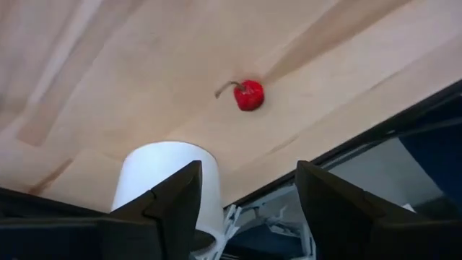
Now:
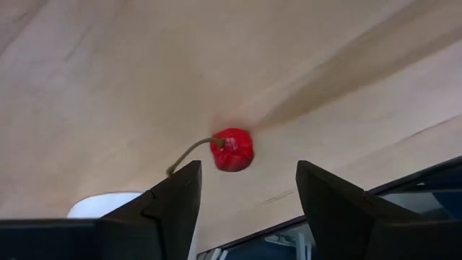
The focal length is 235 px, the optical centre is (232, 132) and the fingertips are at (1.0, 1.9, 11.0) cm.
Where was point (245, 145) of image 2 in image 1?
[258, 90]
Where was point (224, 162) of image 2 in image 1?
[244, 103]
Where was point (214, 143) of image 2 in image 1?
[239, 87]
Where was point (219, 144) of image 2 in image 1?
[241, 88]
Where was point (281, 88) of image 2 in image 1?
[282, 48]
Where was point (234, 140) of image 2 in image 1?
[250, 86]
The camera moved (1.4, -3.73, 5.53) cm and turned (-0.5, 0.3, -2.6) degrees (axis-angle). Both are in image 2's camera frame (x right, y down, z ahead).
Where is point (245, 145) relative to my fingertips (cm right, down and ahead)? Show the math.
Same point in image 1: (258, 90)
Lens distortion: small
With the camera's turn undone = (258, 90) rotated by (0.5, -0.3, 2.6) degrees = (259, 89)
Disparity in y = 89 - 145 = -56 px
Pixels from centre = 89 - 132 = -43 px
Depth = (focal length * move down - pixels from centre * move ahead) / disparity = (235 * (-3.73) - (-43) * 5.53) / (-56) = (-876.55 - (-237.79)) / (-56) = -638.76 / (-56) = 11.4 cm
Right of the camera = (x - centre x) * depth / focal length = (245 - 232) * 11.4 / 235 = 0.6 cm
Down from the camera = (y - centre y) * depth / focal length = (145 - 132) * 11.4 / 235 = 0.6 cm
From the fingertips = (right, down, depth) - fingertips = (0.6, 0.6, 11.4) - (1.0, 1.9, 11.0) = (-0.4, -1.3, 0.4) cm
Is that point where the fingertips would close? maybe
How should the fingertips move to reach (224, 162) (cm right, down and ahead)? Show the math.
Same point in image 1: (244, 103)
Lens distortion: small
With the camera's turn undone = (244, 103) rotated by (0.5, -0.3, 2.6) degrees = (244, 101)
Disparity in y = 101 - 162 = -61 px
Pixels from centre = 101 - 132 = -31 px
Depth = (focal length * move down - pixels from centre * move ahead) / disparity = (235 * (-3.73) - (-31) * 5.53) / (-61) = (-876.55 - (-171.43)) / (-61) = -705.12 / (-61) = 11.6 cm
Right of the camera = (x - centre x) * depth / focal length = (224 - 232) * 11.6 / 235 = -0.4 cm
Down from the camera = (y - centre y) * depth / focal length = (162 - 132) * 11.6 / 235 = 1.5 cm
From the fingertips = (right, down, depth) - fingertips = (-0.4, 1.5, 11.6) - (1.0, 1.9, 11.0) = (-1.4, -0.4, 0.6) cm
Is that point where the fingertips would close? maybe
